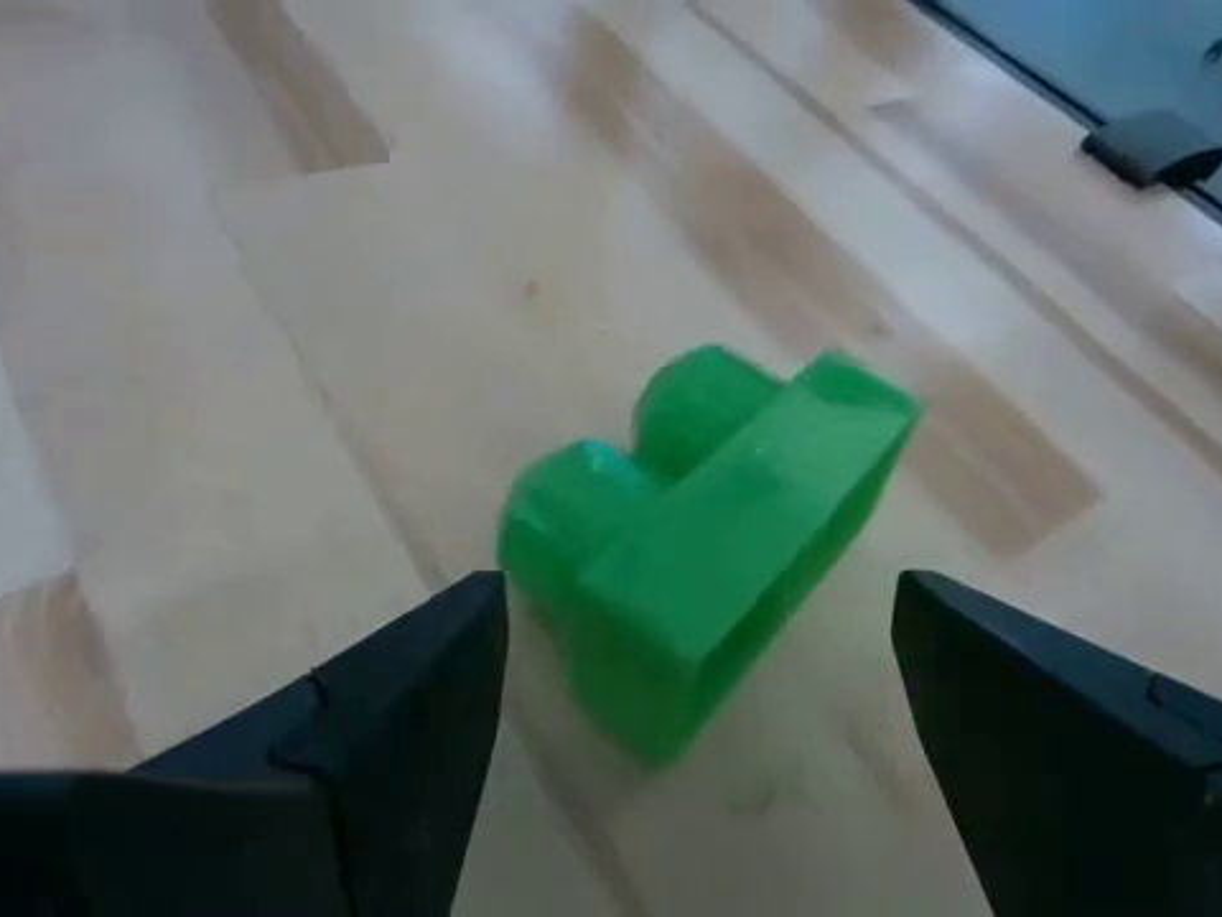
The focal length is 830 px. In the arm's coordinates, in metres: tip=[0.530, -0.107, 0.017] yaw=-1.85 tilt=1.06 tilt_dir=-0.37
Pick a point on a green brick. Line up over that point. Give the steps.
Green brick: at (696, 551)
Where the gripper would land: (715, 610)
Error right in the image ≈ -0.004 m
Error up in the image ≈ 0.003 m
Image right, in the arm's axes = (cos(yaw), sin(yaw)) = (cos(-1.85), sin(-1.85)) = (-0.276, -0.961)
Image up, in the arm's axes = (-sin(yaw), cos(yaw)) = (0.961, -0.276)
Move = error right × image right + error up × image up = -0.004 × (-0.276, -0.961) + 0.003 × (0.961, -0.276) = (0.004, 0.003) m
New position = tip + move = (0.530, -0.107) + (0.004, 0.003) = (0.534, -0.104) m
Length of the move = √(0.004² + 0.003²) = 0.005 m
Lined up already (within 0.02 m)? 0.005 < 0.02, so yes
